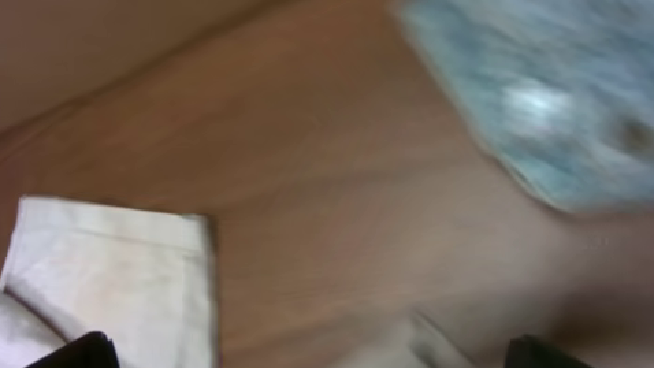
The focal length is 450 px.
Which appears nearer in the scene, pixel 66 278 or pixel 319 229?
pixel 319 229

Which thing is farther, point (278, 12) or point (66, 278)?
point (66, 278)

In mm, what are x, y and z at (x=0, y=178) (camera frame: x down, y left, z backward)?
(-7, 381, -499)

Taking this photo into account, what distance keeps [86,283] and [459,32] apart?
0.38 m

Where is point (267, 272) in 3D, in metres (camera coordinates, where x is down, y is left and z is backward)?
(0.067, 0.045, -0.333)

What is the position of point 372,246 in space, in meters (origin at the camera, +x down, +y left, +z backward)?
(0.043, -0.031, -0.304)

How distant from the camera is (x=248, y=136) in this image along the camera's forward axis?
36.4 cm

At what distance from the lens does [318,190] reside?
12.94 inches

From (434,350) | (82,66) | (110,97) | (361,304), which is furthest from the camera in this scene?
(110,97)

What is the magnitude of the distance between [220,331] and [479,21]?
0.915 feet

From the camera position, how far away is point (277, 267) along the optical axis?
330mm

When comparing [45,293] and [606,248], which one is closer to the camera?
[606,248]

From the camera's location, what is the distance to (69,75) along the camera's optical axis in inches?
16.31

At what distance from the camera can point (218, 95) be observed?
386 mm

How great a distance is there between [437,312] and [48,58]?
381 millimetres

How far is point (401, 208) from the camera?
301 mm

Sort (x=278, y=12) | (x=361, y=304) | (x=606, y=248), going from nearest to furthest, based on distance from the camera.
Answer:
(x=606, y=248) → (x=361, y=304) → (x=278, y=12)

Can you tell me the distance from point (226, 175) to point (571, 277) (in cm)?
25.5

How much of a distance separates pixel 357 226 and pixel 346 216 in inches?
0.43

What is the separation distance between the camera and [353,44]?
340 millimetres

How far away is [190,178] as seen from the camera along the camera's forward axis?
1.249 ft

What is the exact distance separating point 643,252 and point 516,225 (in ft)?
0.21

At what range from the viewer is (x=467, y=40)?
0.26 metres
